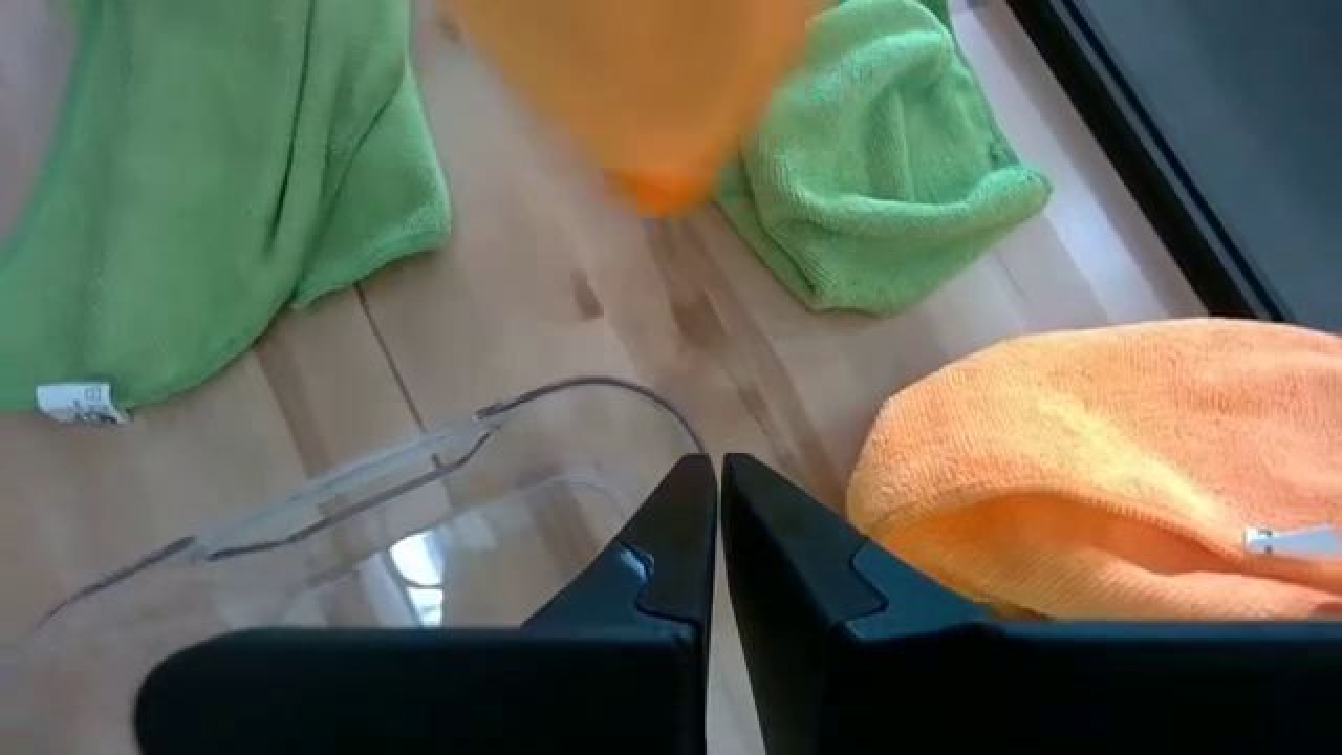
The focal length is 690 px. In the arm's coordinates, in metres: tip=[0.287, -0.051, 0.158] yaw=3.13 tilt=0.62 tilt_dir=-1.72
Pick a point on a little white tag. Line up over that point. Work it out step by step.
Little white tag: at (76, 401)
Spot straight below the gripper: (651, 528)
Error right in the picture ≈ -0.203 m
Error up in the picture ≈ 0.041 m
Picture right, in the arm's axes = (cos(yaw), sin(yaw)) = (cos(3.13), sin(3.13)) = (-1.000, 0.012)
Picture up, in the arm's axes = (-sin(yaw), cos(yaw)) = (-0.012, -1.000)
Move = error right × picture right + error up × picture up = -0.203 × (-1.000, 0.012) + 0.041 × (-0.012, -1.000) = (0.203, -0.043) m
Target = tip + move = (0.287, -0.051) + (0.203, -0.043) = (0.490, -0.094) m
Distance to move = √(0.203² + (-0.043)²) = 0.208 m
Lined up before moving (within 0.02 m)? 0.208 ≥ 0.02, so no
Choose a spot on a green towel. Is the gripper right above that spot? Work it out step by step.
Green towel: at (877, 185)
Spot straight below the gripper: (651, 528)
Error right in the picture ≈ 0.096 m
Error up in the picture ≈ 0.145 m
Picture right, in the arm's axes = (cos(yaw), sin(yaw)) = (cos(3.13), sin(3.13)) = (-1.000, 0.012)
Picture up, in the arm's axes = (-sin(yaw), cos(yaw)) = (-0.012, -1.000)
Move = error right × picture right + error up × picture up = 0.096 × (-1.000, 0.012) + 0.145 × (-0.012, -1.000) = (-0.098, -0.144) m
Target = tip + move = (0.287, -0.051) + (-0.098, -0.144) = (0.189, -0.195) m
Distance to move = √((-0.098)² + (-0.144)²) = 0.174 m
Lined up (within 0.02 m)? 0.174 ≥ 0.02, so no
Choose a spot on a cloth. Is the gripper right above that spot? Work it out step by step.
Cloth: at (1074, 468)
Spot straight below the gripper: (651, 528)
Error right in the picture ≈ 0.130 m
Error up in the picture ≈ 0.017 m
Picture right, in the arm's axes = (cos(yaw), sin(yaw)) = (cos(3.13), sin(3.13)) = (-1.000, 0.012)
Picture up, in the arm's axes = (-sin(yaw), cos(yaw)) = (-0.012, -1.000)
Move = error right × picture right + error up × picture up = 0.130 × (-1.000, 0.012) + 0.017 × (-0.012, -1.000) = (-0.130, -0.015) m
Target = tip + move = (0.287, -0.051) + (-0.130, -0.015) = (0.157, -0.066) m
Distance to move = √((-0.130)² + (-0.015)²) = 0.131 m
Lined up (within 0.02 m)? 0.131 ≥ 0.02, so no
